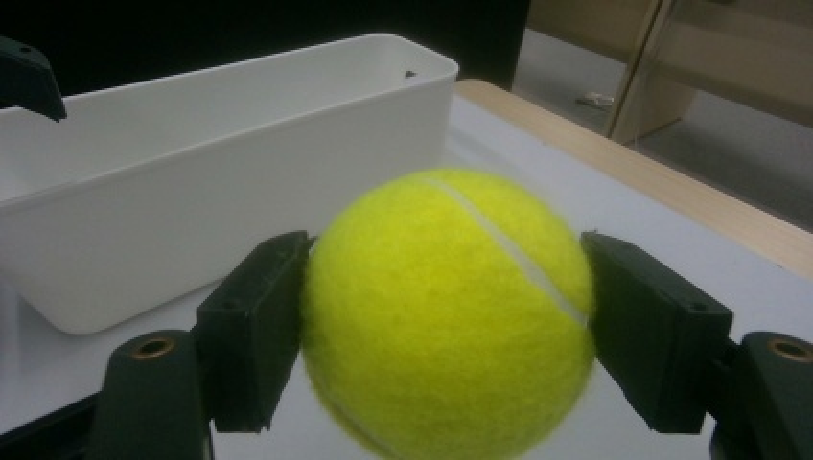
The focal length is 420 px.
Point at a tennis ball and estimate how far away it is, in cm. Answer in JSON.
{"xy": [447, 299], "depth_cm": 6.4}
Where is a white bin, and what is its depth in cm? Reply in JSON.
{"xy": [198, 161], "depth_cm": 20.3}
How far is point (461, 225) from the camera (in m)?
0.068
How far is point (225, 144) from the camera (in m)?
0.207
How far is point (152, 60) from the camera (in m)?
0.897
